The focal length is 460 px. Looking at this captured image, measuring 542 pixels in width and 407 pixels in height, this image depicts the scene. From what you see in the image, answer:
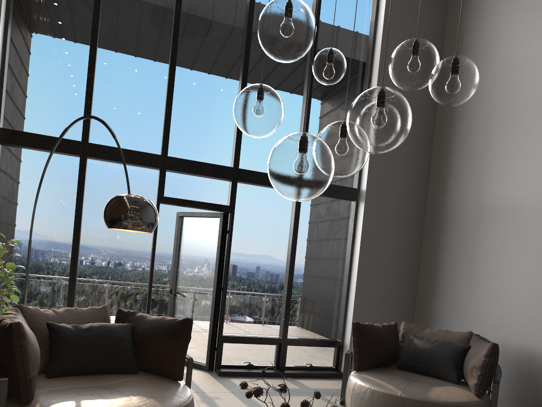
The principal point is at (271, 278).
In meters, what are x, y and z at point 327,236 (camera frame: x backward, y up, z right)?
(-6.19, 0.57, 0.75)

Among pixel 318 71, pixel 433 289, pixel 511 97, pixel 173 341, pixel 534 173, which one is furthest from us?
pixel 433 289

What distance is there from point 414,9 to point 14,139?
17.0 ft

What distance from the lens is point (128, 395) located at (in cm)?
311

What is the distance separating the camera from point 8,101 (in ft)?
16.1

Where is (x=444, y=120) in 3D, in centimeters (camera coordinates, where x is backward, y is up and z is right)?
(-615, 210, 230)

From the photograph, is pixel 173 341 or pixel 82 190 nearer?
pixel 173 341

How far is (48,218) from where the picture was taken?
5.08 m

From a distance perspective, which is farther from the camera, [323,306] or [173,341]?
[323,306]

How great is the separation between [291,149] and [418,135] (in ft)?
17.4

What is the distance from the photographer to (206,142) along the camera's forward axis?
5.60m

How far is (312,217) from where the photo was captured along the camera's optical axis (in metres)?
6.10

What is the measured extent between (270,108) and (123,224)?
44.2 inches

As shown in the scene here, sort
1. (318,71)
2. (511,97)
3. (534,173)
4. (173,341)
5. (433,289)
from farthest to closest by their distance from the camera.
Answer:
(433,289) > (511,97) > (534,173) > (173,341) > (318,71)

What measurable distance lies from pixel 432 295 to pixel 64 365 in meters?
4.54

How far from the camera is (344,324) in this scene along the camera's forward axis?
623 centimetres

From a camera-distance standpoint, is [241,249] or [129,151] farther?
[241,249]

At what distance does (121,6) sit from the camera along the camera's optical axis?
5199 millimetres

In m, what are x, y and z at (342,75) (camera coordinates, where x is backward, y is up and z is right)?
(-2.23, 0.98, 0.34)

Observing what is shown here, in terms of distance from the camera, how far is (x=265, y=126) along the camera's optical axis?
6.90ft

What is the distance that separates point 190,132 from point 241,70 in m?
1.00

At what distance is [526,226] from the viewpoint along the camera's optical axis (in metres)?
4.78

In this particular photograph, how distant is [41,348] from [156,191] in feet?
8.37
